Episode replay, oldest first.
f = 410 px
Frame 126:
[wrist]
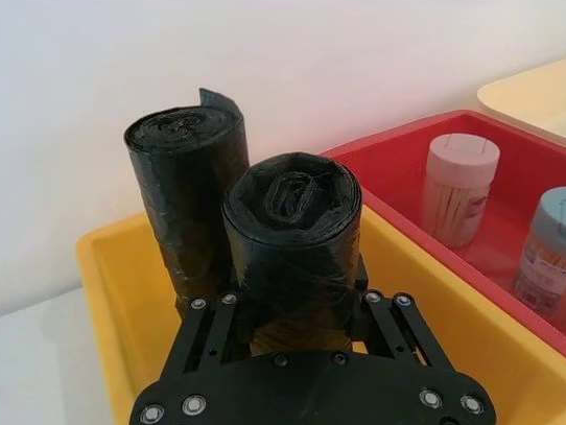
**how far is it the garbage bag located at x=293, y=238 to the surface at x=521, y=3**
0.458 m

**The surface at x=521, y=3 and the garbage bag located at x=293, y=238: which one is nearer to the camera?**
the garbage bag located at x=293, y=238

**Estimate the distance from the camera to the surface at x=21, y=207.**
0.293 m

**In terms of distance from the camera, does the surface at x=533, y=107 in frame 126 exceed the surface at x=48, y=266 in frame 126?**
yes

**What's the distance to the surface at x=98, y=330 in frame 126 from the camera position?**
0.207 m

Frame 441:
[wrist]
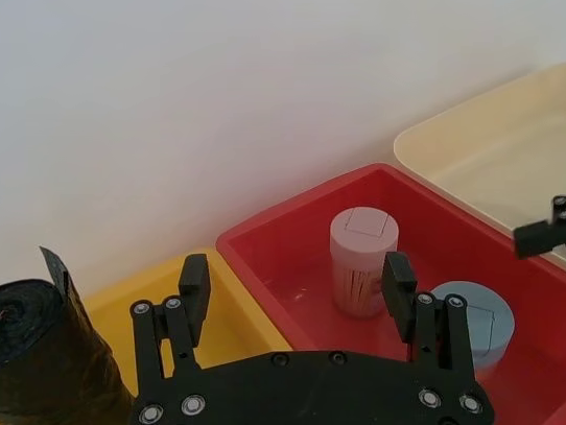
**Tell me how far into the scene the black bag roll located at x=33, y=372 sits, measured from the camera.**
0.151 m

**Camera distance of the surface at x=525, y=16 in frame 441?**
0.477 m

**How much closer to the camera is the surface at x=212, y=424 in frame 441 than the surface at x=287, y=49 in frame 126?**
0.240 m

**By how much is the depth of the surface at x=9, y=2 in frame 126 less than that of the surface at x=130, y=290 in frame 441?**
0.052 m

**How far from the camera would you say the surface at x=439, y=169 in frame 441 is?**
0.471 m

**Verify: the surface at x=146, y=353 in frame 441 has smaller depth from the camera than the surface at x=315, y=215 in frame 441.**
yes

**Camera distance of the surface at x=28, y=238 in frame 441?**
0.294 m

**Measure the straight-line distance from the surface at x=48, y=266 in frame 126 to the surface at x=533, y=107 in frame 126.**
0.526 m

